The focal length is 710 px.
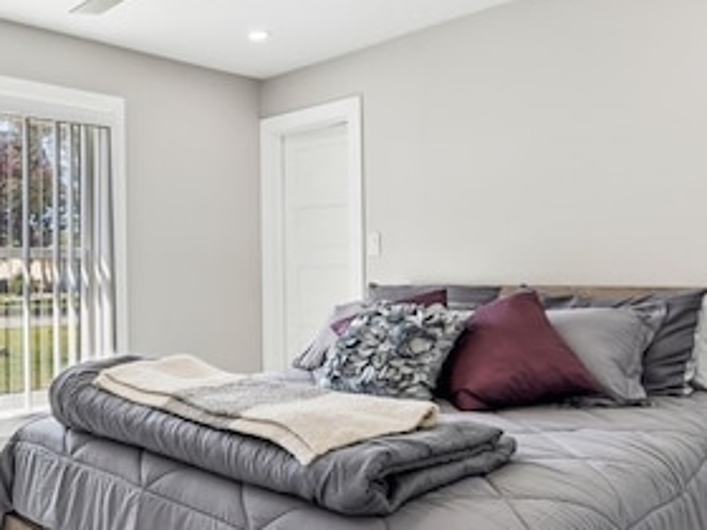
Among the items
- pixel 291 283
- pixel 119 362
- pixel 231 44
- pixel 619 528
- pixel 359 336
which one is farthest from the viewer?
pixel 291 283

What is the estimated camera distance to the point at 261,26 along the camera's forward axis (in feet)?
11.7

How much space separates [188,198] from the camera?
4146mm

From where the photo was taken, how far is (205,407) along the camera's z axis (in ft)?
5.31

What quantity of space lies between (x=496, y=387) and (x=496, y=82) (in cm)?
173

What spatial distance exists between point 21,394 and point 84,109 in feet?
5.04

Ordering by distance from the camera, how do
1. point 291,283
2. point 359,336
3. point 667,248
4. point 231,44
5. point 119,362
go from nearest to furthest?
point 119,362, point 359,336, point 667,248, point 231,44, point 291,283

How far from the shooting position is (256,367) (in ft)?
14.9

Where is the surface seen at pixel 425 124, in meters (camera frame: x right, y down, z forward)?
(0.34, -0.73, 3.82)

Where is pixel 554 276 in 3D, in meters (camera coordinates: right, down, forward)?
(0.86, 0.05, 3.39)

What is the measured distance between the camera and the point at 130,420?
5.64 feet

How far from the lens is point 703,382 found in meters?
2.73

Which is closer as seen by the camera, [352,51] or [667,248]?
[667,248]

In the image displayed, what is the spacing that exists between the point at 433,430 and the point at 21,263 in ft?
8.68

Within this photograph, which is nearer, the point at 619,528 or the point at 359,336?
the point at 619,528

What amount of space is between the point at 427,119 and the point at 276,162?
117 cm

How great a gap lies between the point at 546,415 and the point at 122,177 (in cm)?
254

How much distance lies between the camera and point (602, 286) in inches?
128

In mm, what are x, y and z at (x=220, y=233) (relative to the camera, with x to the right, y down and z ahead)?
(-843, -198, 4325)

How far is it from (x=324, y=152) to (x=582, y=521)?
3.31m

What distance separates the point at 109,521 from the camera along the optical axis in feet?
5.49

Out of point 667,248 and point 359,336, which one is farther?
point 667,248

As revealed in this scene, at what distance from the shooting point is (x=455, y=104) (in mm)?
3700
